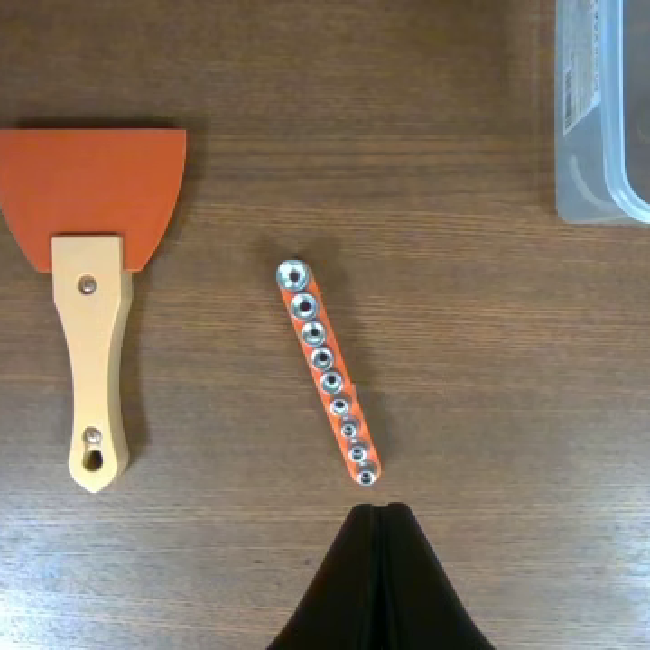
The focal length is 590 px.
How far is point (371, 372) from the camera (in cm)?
31.2
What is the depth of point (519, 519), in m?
0.318
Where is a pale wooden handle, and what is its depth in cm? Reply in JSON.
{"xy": [89, 277], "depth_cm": 29.1}
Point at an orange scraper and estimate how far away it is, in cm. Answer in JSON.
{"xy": [85, 181], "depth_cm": 28.9}
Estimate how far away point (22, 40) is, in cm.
29.9
